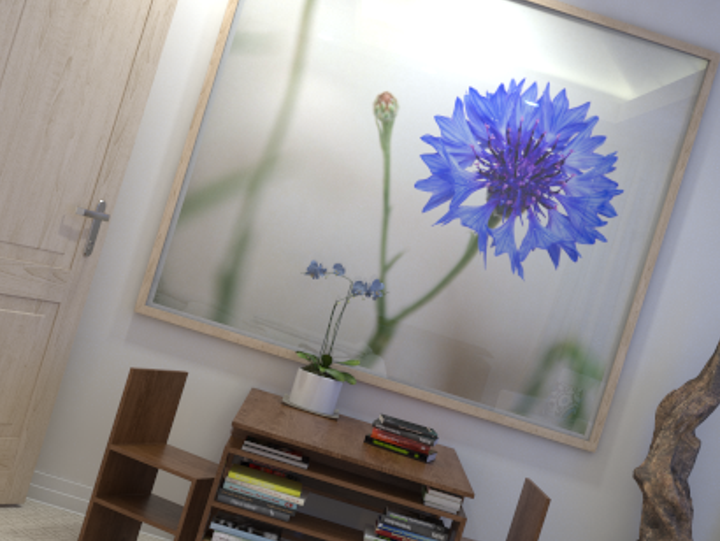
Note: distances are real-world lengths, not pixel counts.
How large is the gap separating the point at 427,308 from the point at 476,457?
1.82ft

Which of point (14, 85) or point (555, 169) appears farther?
point (555, 169)

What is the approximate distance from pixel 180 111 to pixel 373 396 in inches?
46.9

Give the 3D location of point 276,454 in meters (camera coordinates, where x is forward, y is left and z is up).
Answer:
(4.56, 0.24, -0.54)

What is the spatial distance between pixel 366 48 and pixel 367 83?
12cm

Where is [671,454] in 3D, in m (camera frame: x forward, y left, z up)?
(5.20, -1.05, -0.62)

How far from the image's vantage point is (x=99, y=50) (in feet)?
16.4

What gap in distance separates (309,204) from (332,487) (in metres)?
0.98

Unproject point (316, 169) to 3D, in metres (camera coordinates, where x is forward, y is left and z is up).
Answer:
(5.40, 0.15, 0.35)

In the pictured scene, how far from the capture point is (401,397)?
214 inches

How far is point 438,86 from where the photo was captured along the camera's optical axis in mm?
5397

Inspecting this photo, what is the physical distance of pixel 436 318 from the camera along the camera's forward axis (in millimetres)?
5425

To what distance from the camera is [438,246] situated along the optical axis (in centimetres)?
541

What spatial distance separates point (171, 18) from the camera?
5.24 meters

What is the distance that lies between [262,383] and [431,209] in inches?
33.2

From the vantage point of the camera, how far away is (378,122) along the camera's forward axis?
5397 mm

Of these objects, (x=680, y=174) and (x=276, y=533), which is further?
(x=680, y=174)

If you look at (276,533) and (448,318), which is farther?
(448,318)

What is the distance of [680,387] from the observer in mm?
5278

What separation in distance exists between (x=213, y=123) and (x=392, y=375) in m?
1.07

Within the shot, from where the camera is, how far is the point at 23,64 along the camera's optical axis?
473 cm
